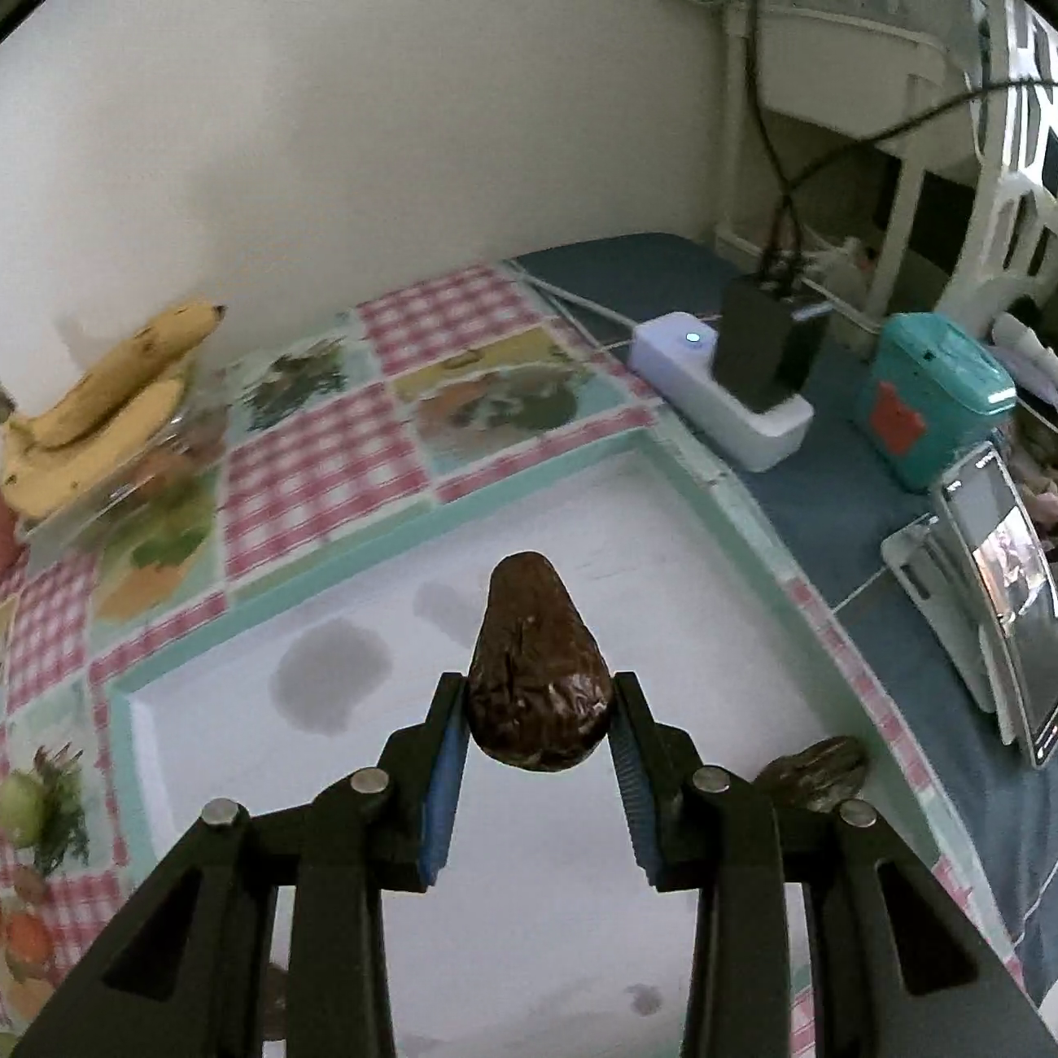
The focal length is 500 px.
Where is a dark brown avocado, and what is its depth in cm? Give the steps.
Location: (538, 664)
Edges: (473, 651), (610, 674)
Size in the image = sqrt((610 - 473)^2 + (674 - 651)^2) = 139 px
Real size ≈ 3.2 cm
Depth = focal length * real size / size in the image = 500 * 3.2 / 139 = 11.5 cm
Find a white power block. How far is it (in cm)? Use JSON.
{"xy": [727, 413], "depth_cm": 24.5}
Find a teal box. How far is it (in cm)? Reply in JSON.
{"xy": [935, 400], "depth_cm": 19.1}
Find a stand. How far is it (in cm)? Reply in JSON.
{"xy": [946, 606], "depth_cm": 19.3}
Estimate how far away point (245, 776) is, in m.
0.180
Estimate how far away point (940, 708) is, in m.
0.171
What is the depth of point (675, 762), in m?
0.082
